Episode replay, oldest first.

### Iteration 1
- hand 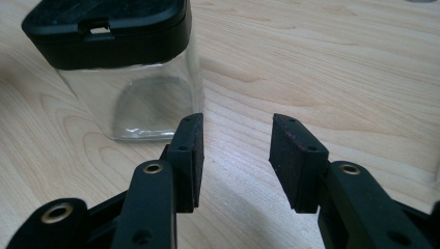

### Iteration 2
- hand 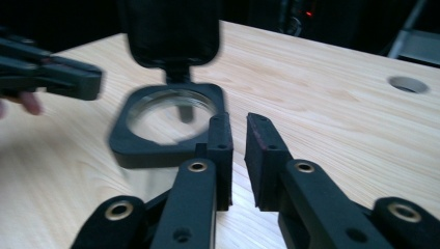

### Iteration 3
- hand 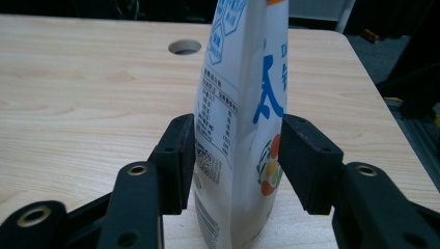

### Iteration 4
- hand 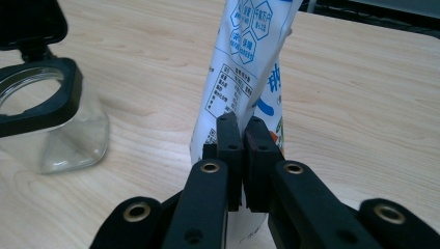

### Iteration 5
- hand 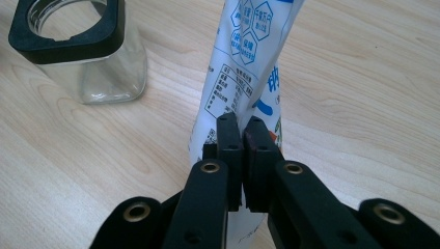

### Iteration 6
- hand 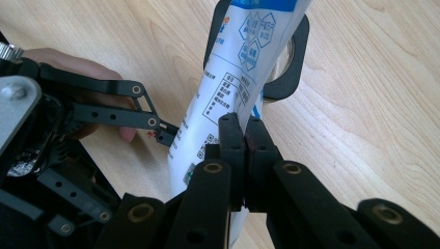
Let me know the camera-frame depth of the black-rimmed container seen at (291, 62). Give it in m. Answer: 0.167 m
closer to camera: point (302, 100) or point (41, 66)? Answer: Point (41, 66)
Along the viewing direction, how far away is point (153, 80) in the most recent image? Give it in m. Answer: 0.246 m
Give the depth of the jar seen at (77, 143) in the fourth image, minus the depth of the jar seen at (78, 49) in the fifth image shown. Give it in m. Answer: 0.088 m
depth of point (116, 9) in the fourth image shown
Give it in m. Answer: 0.442 m
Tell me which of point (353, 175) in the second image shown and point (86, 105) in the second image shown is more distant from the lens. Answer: Point (86, 105) in the second image shown
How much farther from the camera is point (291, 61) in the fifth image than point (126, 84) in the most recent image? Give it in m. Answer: 0.109 m
